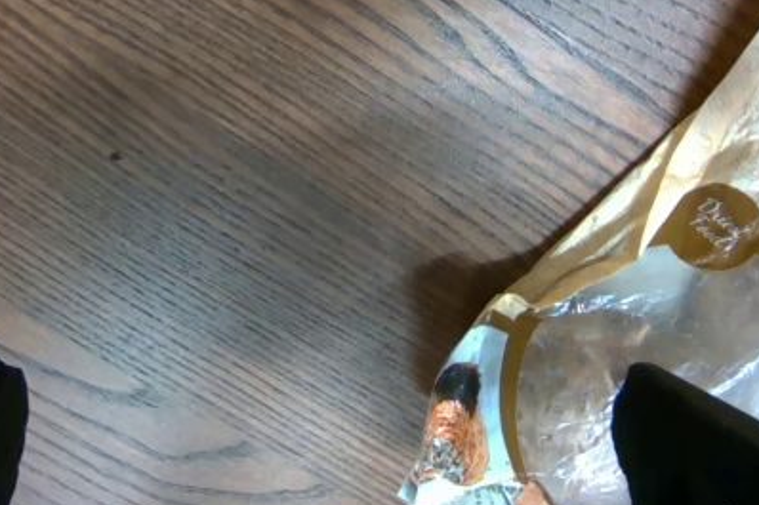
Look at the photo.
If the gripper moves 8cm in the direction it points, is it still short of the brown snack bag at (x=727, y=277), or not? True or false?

false

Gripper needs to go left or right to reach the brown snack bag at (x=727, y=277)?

right

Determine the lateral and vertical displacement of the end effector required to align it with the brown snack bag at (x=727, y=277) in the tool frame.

right 10.8cm and down 2.3cm

